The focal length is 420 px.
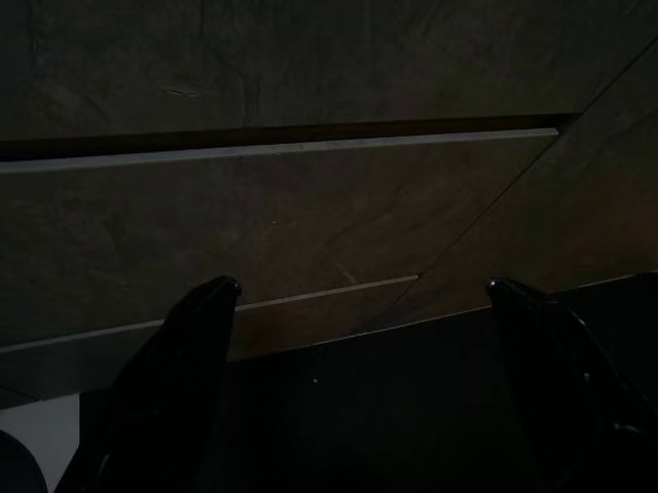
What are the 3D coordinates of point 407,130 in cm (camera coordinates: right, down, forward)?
(4.6, -6.7, 26.2)

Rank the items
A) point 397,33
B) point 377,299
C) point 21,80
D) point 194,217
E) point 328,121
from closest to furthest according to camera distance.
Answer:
point 21,80 → point 397,33 → point 328,121 → point 194,217 → point 377,299

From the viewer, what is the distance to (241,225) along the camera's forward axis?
0.308 meters

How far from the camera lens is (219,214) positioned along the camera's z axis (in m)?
0.287

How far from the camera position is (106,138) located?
202 millimetres

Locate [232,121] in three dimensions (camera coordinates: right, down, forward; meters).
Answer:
(-0.050, -0.060, 0.213)

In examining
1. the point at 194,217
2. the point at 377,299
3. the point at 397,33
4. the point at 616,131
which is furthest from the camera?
the point at 377,299

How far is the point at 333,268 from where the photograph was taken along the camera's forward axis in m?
0.431

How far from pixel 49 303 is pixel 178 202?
0.561ft

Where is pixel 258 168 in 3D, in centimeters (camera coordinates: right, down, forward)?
(-4.5, -4.3, 25.4)

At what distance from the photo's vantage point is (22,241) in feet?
0.849

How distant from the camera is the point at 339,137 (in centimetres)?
24.9

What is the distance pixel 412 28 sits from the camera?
19.1 centimetres

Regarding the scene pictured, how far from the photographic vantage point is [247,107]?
20.6 centimetres

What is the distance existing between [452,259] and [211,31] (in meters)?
0.403

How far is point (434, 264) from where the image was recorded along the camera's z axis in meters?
0.501

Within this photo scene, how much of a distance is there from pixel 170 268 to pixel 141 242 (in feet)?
0.160

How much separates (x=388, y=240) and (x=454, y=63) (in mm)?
207

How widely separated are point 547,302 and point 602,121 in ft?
0.961

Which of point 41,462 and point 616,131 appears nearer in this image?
point 616,131

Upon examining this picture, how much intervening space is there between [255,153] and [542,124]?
0.679ft

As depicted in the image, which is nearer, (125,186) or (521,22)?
(521,22)

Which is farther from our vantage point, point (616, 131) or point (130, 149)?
point (616, 131)
